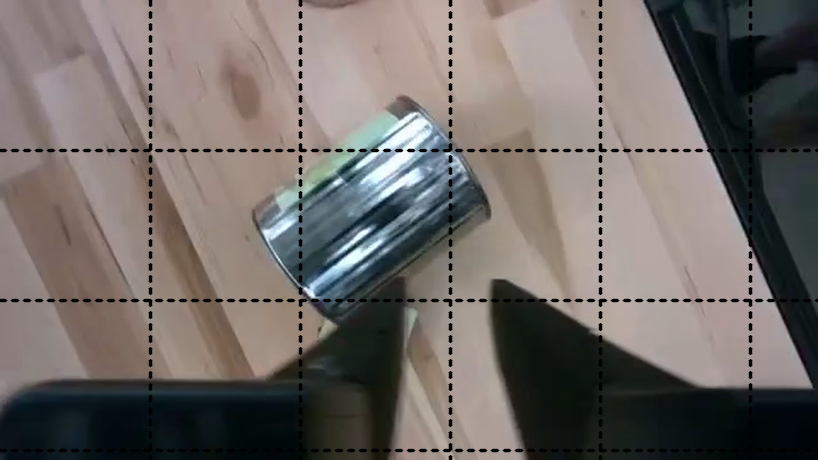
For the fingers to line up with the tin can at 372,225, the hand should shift 3 centimetres left.
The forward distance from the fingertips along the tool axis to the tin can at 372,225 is 7 centimetres.
